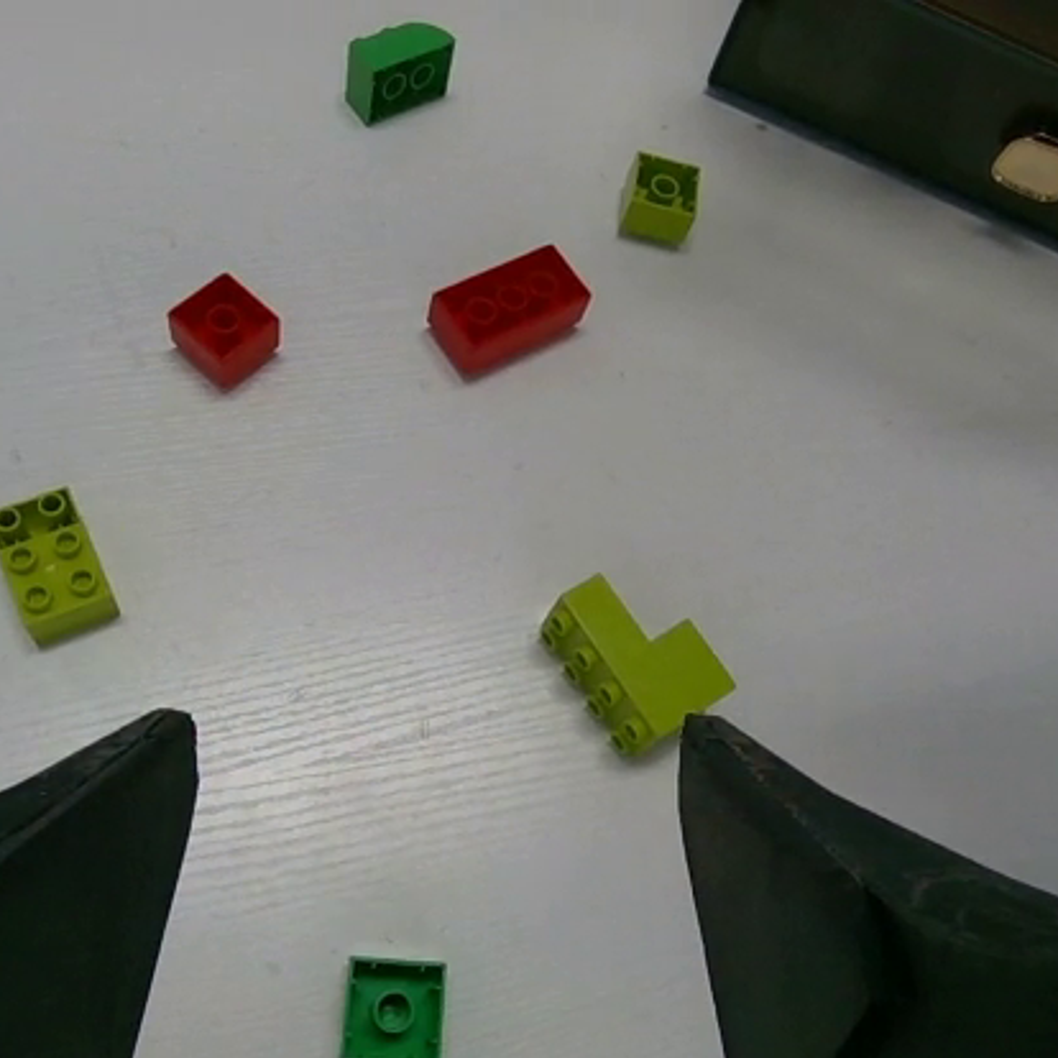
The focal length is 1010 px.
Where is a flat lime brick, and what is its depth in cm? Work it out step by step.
Location: (49, 566)
Edge pixels: (26, 502), (78, 635)
Apparent size = √((78 - 26)² + (635 - 502)²) = 143 px
Actual size ≈ 5.3 cm
Depth = focal length × actual size / apparent size = 1010 × 5.3 / 143 = 37.4 cm
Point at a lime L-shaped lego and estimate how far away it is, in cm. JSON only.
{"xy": [640, 660], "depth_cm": 36.7}
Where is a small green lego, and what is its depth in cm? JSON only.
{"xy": [392, 1010], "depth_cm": 32.5}
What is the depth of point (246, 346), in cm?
40.2
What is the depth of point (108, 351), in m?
0.411
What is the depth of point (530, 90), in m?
0.505
